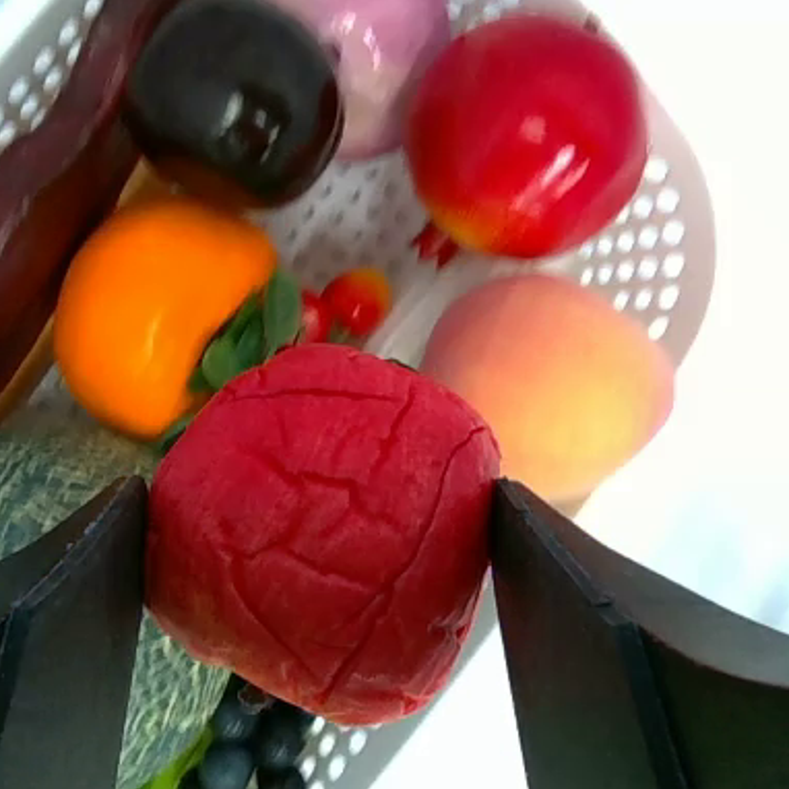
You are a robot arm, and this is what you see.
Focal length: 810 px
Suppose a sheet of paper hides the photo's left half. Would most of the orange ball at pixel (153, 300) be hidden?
Yes.
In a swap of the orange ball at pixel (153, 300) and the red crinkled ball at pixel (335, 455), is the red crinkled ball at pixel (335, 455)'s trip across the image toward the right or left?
Left.
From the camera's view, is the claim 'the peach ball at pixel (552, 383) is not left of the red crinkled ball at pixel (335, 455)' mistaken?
No.
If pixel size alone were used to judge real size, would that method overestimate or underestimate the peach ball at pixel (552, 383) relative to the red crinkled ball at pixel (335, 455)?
Underestimate.
